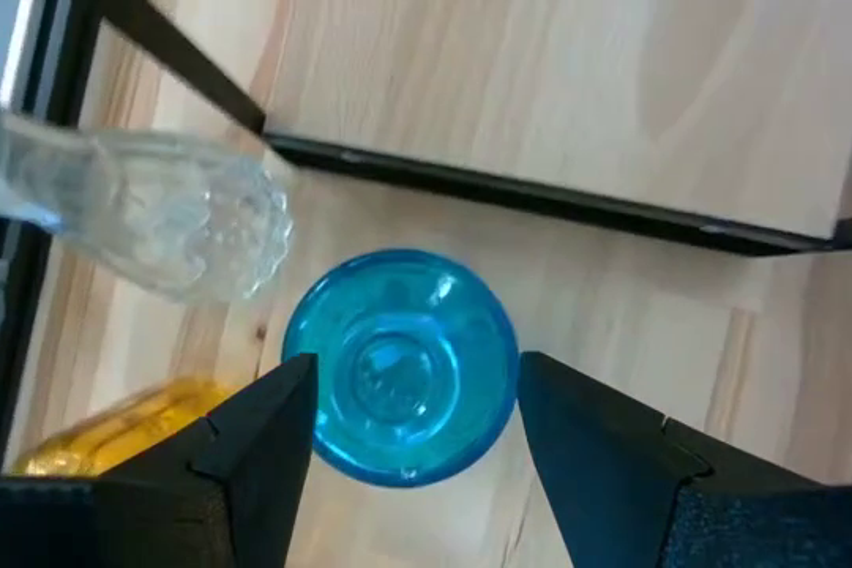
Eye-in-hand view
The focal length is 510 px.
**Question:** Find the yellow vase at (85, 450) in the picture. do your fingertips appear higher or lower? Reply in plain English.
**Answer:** In the picture, the fingertips appear higher than the yellow vase at (85, 450).

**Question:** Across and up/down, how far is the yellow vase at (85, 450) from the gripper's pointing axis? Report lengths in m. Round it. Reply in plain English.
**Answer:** The in-plane displacement from the gripper axis to the yellow vase at (85, 450) amounts to 0.10 m to the left and 0.04 m down.

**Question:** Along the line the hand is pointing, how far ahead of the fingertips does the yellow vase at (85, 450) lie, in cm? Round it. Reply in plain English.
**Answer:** The forward offset of the yellow vase at (85, 450) from the gripper's fingertips along the gripper's pointing direction is 3 cm.

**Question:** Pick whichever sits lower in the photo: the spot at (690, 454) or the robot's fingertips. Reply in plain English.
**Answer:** In the photo, the spot at (690, 454) appears lower than the robot's fingertips.

